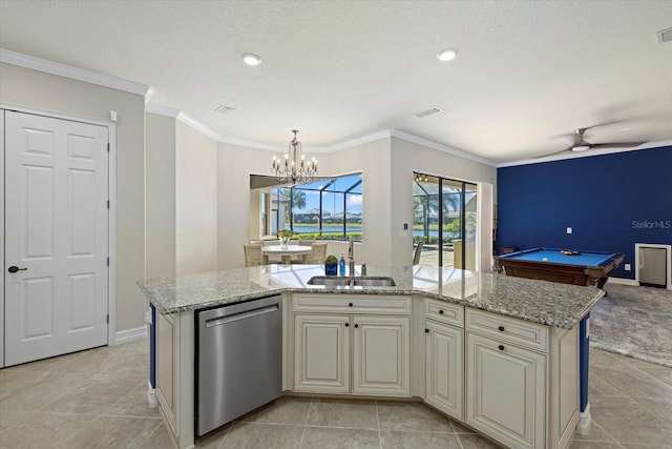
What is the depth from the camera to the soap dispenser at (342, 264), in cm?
284.0
